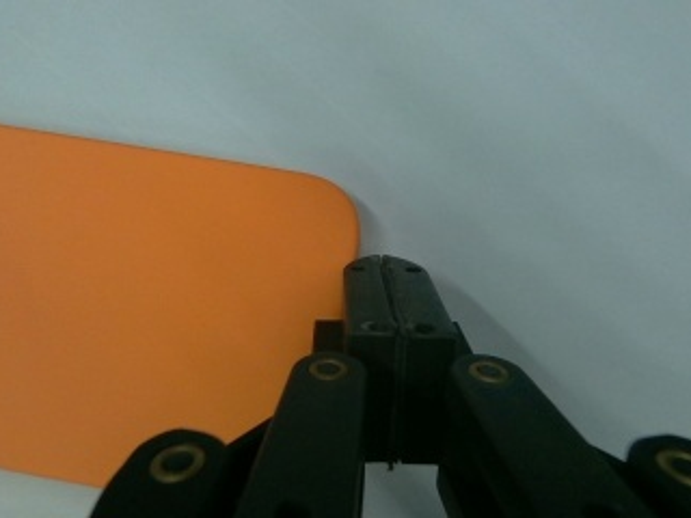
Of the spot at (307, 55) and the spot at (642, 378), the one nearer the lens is the spot at (642, 378).
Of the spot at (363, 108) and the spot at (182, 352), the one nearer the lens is the spot at (182, 352).
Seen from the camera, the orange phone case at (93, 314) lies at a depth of 10 centimeters.
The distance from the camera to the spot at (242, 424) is 9 centimeters.
